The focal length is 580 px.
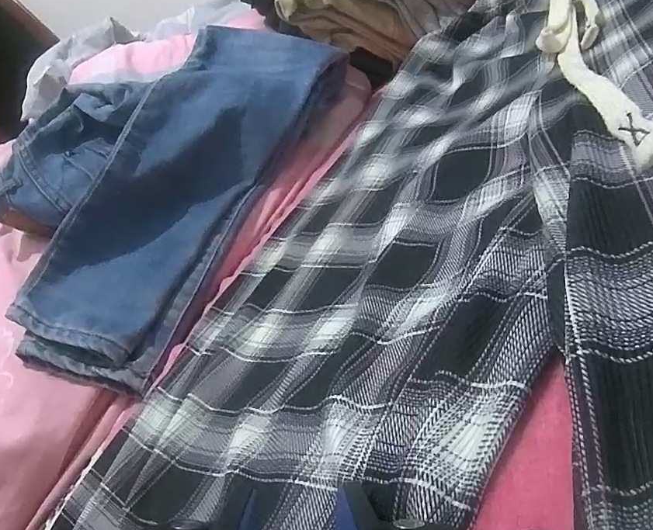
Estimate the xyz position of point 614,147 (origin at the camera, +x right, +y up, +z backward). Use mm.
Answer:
(86, 39, -157)

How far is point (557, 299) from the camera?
138mm

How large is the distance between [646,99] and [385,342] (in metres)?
0.12

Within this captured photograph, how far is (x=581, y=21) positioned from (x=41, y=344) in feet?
1.43

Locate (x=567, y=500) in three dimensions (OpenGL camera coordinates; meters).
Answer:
(0.048, -0.044, -0.099)

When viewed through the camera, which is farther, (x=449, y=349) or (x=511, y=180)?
(x=511, y=180)

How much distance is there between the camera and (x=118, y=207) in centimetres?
45.6

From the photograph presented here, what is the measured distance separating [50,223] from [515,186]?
432 mm

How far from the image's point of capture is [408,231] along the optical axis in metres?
0.26

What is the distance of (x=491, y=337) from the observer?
0.499 feet

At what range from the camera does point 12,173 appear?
50.4cm

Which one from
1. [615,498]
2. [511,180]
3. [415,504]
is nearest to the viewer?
[615,498]

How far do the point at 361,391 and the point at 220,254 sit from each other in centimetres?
29.6

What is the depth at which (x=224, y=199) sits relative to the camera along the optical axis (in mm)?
485

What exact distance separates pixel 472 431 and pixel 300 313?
15.9cm

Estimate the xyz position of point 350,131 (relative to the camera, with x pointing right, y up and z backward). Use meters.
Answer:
(0.025, 0.136, -0.572)

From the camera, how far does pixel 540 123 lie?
21.2 cm

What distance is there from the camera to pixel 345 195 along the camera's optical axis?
352 mm

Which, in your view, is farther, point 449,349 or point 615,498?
point 449,349

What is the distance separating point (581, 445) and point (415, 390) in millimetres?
70

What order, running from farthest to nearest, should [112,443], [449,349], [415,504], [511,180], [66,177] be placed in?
[66,177] → [112,443] → [511,180] → [449,349] → [415,504]

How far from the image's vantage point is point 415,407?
153mm

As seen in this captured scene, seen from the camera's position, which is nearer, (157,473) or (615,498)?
(615,498)
